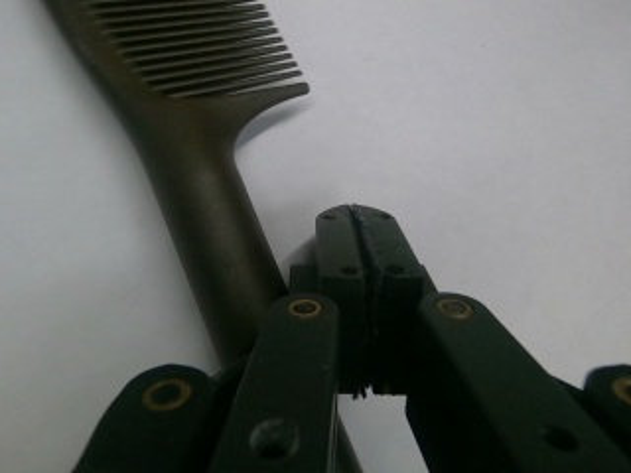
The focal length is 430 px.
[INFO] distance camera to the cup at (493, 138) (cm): Not in the image.
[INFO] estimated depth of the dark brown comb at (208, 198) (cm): 8.4
